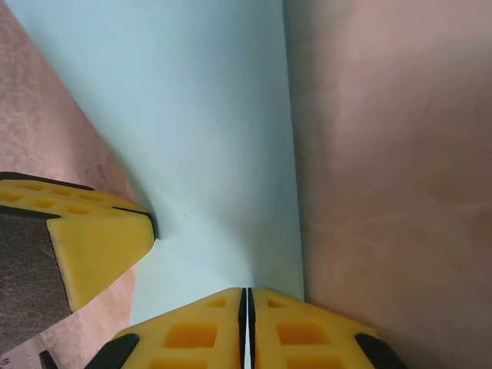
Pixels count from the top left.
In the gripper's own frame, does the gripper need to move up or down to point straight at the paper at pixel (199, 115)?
up
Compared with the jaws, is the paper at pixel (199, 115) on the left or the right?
left
